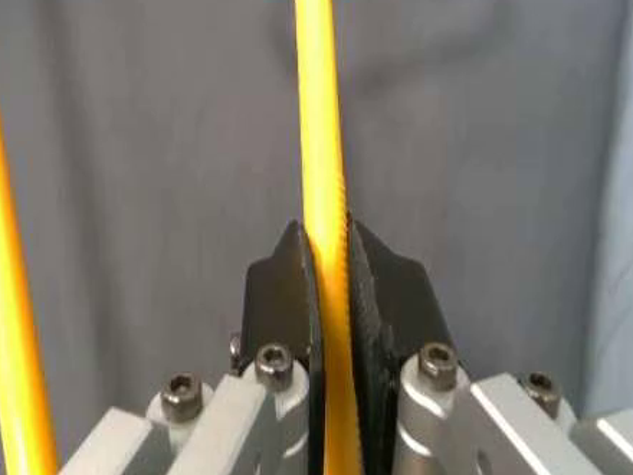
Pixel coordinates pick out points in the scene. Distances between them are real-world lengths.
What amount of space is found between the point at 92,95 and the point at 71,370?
0.09 m

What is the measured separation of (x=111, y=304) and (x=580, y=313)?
0.637 feet

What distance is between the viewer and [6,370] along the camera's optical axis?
4.38 inches

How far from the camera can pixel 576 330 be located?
7.84 inches

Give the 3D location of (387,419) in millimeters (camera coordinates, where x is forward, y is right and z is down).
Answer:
(93, 14, 27)

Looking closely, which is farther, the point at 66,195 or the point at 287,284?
the point at 66,195

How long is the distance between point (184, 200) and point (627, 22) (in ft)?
0.66

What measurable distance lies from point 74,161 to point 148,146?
0.03m

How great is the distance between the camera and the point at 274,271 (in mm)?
114

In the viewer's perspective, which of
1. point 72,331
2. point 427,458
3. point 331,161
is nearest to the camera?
point 427,458

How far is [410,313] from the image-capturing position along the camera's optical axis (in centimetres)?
10.2

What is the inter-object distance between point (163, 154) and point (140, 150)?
0.01 meters

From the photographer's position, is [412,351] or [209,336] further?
[209,336]

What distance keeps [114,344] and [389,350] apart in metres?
0.14

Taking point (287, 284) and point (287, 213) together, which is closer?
point (287, 284)

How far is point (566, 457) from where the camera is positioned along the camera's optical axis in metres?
0.06

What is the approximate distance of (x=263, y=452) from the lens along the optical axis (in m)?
0.07

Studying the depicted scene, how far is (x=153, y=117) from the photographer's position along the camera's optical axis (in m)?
0.20

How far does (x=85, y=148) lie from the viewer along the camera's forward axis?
0.20 meters

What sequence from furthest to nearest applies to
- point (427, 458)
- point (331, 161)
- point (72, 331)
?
1. point (72, 331)
2. point (331, 161)
3. point (427, 458)

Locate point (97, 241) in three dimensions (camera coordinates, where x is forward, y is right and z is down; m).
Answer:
(0.193, -0.094, 0.001)

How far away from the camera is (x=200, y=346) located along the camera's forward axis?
0.613 ft

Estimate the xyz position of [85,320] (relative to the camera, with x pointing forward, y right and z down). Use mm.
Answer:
(187, -96, 26)
